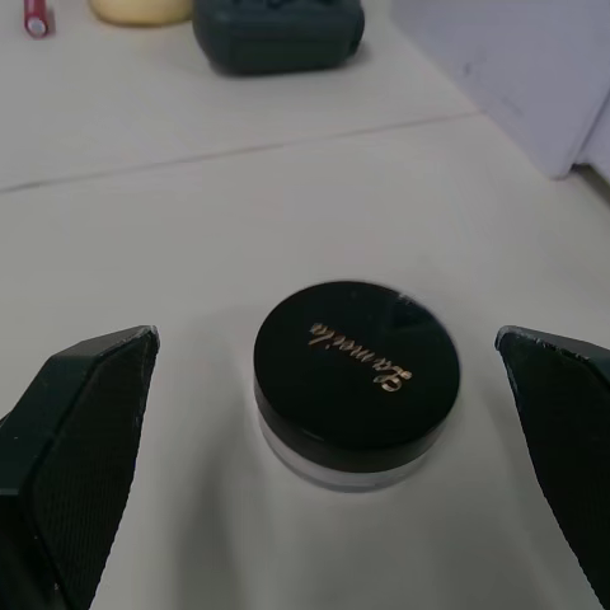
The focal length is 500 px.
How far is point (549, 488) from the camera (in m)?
0.080
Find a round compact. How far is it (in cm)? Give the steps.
Position in the image: (359, 376)
Opposite edges: (357, 282), (357, 489)
Size in the image = 489 - 282 = 207 px
True size ≈ 5.4 cm
Depth = focal length · true size / size in the image = 500 · 5.4 / 207 = 13.0 cm
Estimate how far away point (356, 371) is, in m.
0.124
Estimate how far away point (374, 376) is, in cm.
12.3
